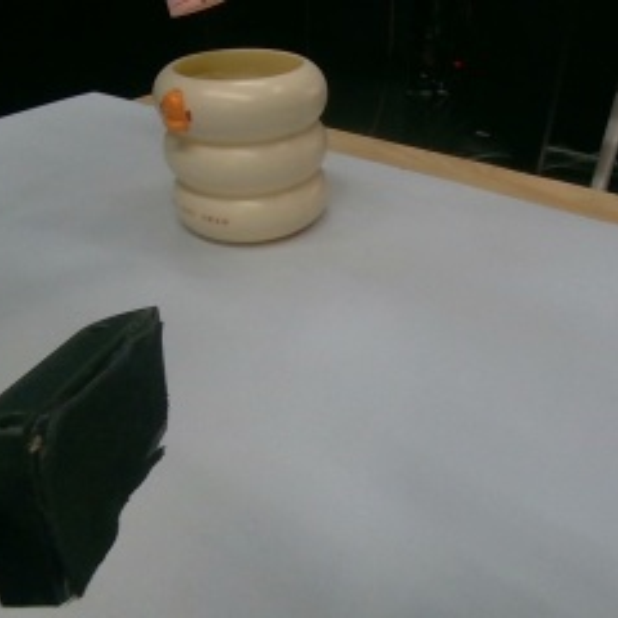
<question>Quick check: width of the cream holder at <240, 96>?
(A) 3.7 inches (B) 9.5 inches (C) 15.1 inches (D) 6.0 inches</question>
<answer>A</answer>
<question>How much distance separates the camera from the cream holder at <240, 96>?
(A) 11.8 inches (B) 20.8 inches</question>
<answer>A</answer>
